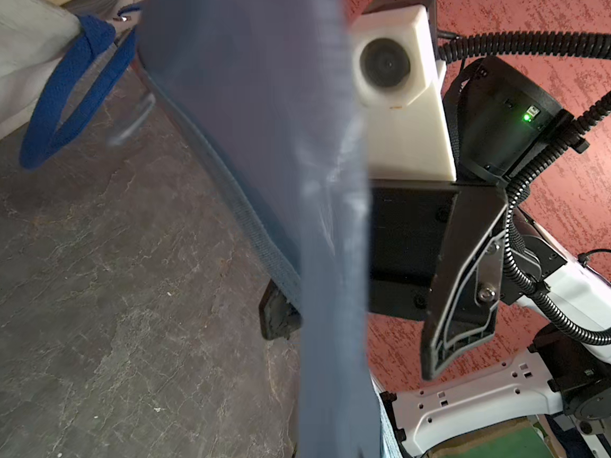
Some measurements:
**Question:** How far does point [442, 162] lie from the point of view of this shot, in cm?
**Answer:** 17.1

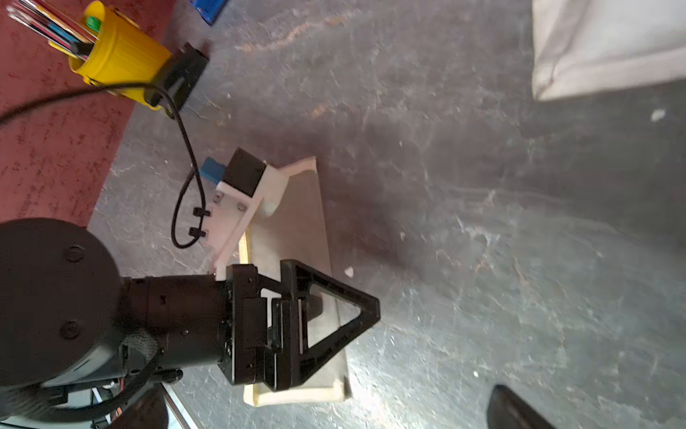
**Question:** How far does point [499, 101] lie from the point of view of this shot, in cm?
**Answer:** 27.6

